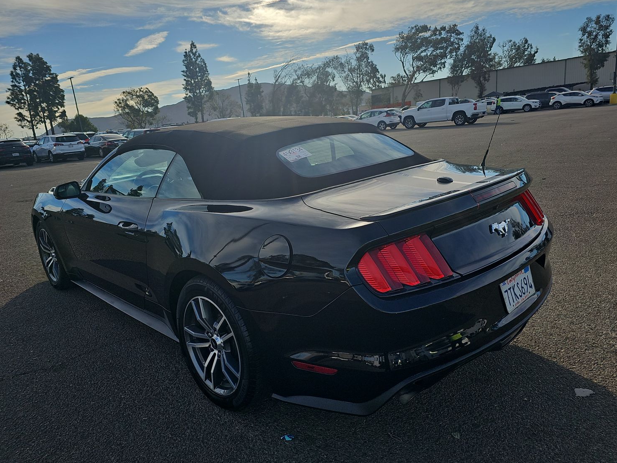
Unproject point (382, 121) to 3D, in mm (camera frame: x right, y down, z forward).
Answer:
(5494, -8230, 35083)

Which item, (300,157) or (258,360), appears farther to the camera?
(300,157)

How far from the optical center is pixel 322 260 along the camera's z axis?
201cm

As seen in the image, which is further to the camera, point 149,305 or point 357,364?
point 149,305

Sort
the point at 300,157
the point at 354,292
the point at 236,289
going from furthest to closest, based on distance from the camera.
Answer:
the point at 300,157, the point at 236,289, the point at 354,292

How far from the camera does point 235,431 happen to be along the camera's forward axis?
7.97ft

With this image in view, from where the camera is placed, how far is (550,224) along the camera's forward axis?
2.90 meters

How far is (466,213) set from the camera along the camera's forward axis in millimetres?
2168

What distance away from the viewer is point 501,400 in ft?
8.17

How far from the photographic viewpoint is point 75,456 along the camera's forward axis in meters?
2.31

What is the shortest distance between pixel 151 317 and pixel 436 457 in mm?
1979

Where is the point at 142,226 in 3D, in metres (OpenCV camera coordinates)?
(-1.06, -0.03, 2.97)

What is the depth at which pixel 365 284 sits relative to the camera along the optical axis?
195cm

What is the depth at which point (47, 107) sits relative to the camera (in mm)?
70572

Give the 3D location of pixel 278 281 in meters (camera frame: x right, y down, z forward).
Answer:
(-0.14, 0.22, 2.13)

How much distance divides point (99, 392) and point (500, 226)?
2.50 m

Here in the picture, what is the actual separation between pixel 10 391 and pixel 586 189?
7.67m

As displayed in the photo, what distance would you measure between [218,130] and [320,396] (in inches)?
70.1

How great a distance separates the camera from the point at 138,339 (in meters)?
3.54

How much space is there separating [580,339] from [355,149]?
1.88m

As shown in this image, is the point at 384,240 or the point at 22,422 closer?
the point at 384,240

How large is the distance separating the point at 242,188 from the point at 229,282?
0.59 metres

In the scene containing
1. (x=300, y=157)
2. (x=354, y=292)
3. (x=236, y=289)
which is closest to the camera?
(x=354, y=292)
